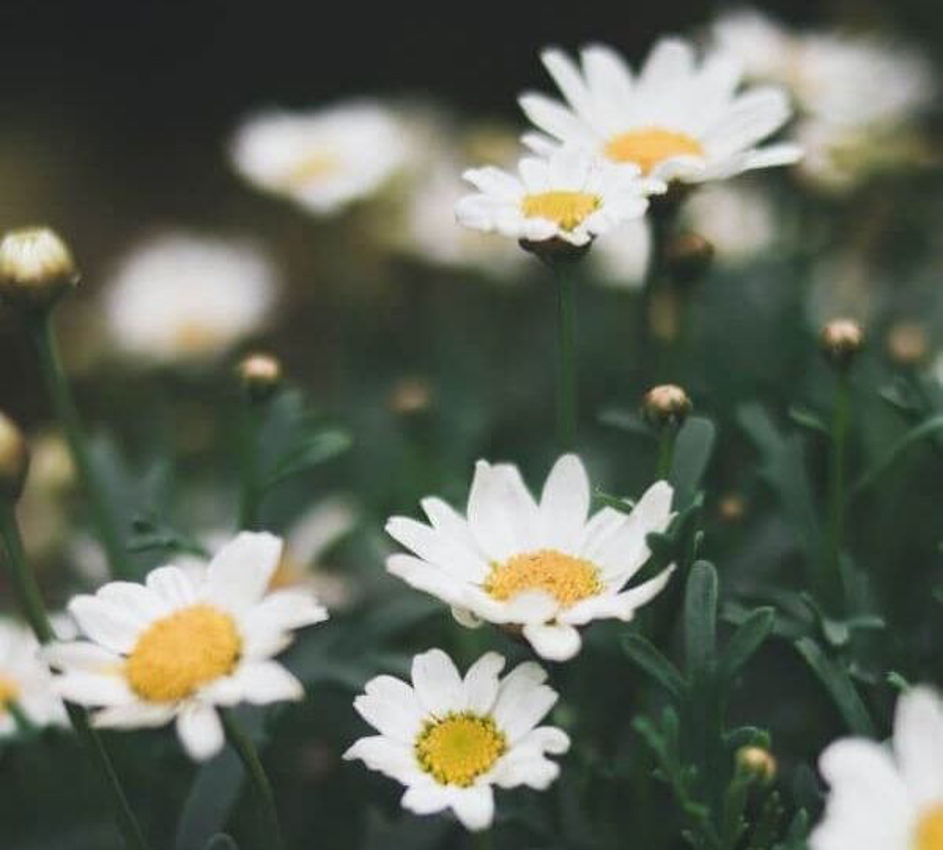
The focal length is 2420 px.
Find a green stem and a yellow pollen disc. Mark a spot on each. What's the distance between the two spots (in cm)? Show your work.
Green stem: pixel (76, 439), depth ≈ 34.7 cm
Yellow pollen disc: pixel (183, 654), depth ≈ 29.3 cm
Difference in the image plane ≈ 3.4 cm
Depth difference = 34.7 - 29.3 = 5.4 cm
Distance = √(difference in the image plane² + depth difference²) = √(3.4² + 5.4²) = 6.4 cm
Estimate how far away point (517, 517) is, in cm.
32.3
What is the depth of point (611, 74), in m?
0.379
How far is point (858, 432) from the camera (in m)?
0.391
